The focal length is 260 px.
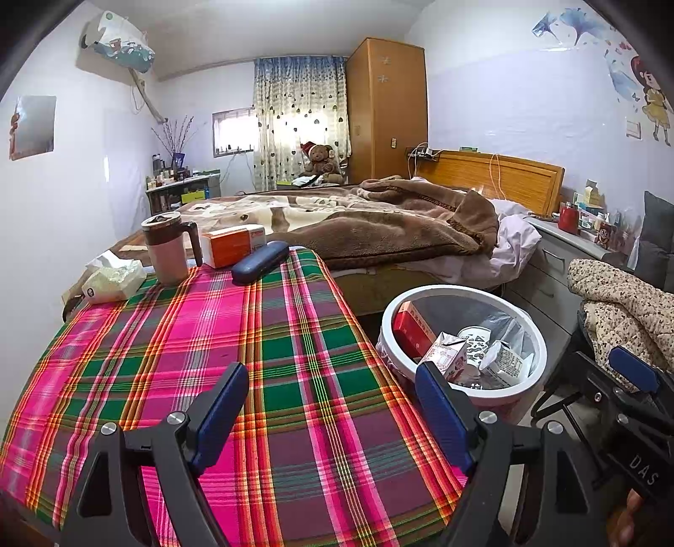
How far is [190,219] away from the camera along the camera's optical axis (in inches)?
47.52

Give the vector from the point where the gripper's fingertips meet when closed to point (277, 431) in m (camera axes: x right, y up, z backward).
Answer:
(-0.048, -0.083, -0.068)

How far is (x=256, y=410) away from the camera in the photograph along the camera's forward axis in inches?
8.53

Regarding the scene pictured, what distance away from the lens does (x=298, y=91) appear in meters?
2.089

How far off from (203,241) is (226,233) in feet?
0.189

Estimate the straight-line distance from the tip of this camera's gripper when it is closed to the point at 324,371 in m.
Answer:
0.141

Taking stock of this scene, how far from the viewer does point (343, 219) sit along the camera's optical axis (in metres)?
0.821

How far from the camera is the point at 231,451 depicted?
176mm

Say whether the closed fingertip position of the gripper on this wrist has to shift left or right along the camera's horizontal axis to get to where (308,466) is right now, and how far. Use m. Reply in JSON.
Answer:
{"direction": "left", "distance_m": 0.020}

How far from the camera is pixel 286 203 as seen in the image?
1.440 m

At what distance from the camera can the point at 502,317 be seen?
14.03 inches

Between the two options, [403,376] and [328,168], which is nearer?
[403,376]

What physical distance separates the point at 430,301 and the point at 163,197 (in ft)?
8.761

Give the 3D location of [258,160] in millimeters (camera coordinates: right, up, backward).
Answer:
(-788, 1420, -2377)

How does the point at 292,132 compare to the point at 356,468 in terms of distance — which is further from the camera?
the point at 292,132

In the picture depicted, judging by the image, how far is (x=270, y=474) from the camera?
0.529ft

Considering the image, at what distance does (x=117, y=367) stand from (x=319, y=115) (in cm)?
286.3

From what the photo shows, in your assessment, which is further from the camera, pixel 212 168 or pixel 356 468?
pixel 212 168

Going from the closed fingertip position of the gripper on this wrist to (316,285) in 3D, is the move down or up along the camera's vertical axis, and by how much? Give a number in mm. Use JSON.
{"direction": "up", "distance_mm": 51}

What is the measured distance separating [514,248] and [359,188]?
4.224 feet

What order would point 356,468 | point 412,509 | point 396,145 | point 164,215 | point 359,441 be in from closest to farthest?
point 412,509 < point 356,468 < point 359,441 < point 164,215 < point 396,145

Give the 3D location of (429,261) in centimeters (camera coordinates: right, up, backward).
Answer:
(30.2, 10.6, -77.6)

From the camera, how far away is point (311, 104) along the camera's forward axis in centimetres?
219.1

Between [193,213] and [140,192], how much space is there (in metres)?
1.155

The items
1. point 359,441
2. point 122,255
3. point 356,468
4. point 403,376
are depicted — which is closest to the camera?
point 356,468

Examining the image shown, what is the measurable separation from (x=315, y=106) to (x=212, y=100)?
1139 mm

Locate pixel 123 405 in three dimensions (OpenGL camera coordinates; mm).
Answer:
(-234, -123, -197)
